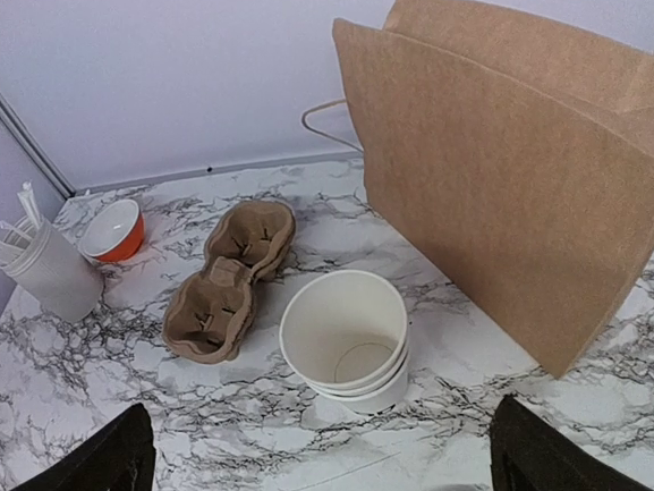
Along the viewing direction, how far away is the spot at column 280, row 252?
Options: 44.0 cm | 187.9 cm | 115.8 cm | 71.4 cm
44.0 cm
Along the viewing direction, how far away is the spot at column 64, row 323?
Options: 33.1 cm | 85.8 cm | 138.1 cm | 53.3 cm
53.3 cm
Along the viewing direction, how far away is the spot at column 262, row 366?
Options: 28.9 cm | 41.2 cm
41.2 cm
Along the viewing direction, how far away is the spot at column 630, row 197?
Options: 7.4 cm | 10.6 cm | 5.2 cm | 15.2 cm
15.2 cm
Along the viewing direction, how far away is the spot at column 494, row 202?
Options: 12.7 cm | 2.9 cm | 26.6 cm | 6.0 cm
26.6 cm
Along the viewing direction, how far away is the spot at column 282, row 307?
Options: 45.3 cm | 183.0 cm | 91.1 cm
45.3 cm
